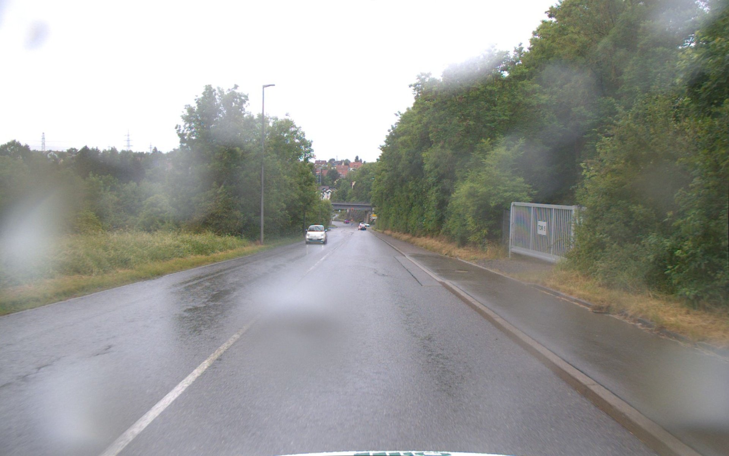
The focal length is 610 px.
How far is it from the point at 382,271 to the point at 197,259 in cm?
744

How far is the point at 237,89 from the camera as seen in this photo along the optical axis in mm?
39947

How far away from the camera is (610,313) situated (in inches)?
430

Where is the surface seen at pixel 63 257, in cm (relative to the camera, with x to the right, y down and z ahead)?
(-720, 74, 1437)

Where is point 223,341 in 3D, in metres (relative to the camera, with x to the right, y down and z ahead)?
(-1.88, 1.43, 7.85)

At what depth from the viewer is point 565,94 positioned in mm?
35855

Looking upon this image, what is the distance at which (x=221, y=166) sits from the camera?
3877cm

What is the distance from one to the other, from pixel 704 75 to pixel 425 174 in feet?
114

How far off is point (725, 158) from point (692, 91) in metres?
1.24

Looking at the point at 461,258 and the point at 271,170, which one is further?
the point at 271,170

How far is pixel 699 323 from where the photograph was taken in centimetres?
864

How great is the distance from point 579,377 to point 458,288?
309 inches

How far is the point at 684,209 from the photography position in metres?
11.1

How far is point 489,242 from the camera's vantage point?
95.6 ft

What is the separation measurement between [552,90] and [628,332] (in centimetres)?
2973

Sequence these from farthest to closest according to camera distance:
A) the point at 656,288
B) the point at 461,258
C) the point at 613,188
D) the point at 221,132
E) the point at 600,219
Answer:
the point at 221,132 → the point at 461,258 → the point at 600,219 → the point at 613,188 → the point at 656,288

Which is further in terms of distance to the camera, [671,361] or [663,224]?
[663,224]

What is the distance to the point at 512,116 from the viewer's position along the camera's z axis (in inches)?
1271

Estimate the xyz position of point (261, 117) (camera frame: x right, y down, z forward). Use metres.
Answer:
(-8.62, -8.04, 48.48)

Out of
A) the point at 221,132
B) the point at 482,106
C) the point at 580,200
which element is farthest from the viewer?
the point at 221,132

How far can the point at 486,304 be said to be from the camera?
36.0ft

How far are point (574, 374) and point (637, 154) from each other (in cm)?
1045

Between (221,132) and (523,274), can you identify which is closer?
(523,274)
